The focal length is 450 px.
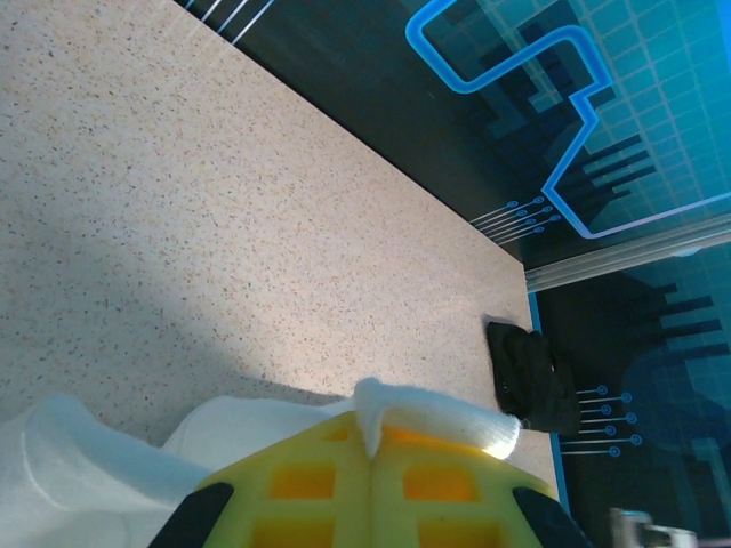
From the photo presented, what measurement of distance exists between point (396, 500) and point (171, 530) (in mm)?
29

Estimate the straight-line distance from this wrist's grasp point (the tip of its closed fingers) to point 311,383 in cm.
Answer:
34.9

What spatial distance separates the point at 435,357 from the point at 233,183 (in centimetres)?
35.0

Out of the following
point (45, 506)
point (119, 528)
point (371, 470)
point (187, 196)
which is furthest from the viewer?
point (187, 196)

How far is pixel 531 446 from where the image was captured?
29.40 inches

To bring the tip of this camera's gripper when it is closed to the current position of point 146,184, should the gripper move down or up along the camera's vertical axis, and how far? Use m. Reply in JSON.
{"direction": "up", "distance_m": 0.107}

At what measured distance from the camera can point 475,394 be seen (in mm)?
659

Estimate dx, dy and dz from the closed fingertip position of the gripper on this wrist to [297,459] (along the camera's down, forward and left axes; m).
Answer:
(-0.004, -0.022, 0.012)

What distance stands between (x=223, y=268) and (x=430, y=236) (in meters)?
0.375

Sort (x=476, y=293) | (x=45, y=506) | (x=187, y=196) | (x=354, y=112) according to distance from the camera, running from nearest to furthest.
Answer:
(x=45, y=506)
(x=187, y=196)
(x=354, y=112)
(x=476, y=293)

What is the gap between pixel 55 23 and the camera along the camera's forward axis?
341 mm

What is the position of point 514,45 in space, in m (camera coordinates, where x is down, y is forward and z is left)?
(-0.255, 0.492, -0.166)

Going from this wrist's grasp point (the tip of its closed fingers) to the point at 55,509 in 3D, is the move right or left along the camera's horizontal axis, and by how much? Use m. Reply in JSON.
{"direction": "left", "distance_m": 0.165}

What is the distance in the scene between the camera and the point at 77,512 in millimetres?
239

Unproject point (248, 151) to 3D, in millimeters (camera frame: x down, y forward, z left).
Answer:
(-125, 456, 120)

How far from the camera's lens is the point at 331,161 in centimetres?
55.6

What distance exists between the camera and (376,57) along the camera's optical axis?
506 mm

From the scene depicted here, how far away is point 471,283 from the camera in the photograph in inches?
29.63

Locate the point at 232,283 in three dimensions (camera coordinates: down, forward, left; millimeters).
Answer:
(9, 396, 118)

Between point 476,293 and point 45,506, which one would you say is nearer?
point 45,506

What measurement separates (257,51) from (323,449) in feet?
1.705

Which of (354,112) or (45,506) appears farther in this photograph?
(354,112)

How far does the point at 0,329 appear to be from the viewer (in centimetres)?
26.4

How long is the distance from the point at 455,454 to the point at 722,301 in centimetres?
92.0

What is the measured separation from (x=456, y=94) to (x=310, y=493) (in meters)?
0.561

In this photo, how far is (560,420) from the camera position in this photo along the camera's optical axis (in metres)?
0.748
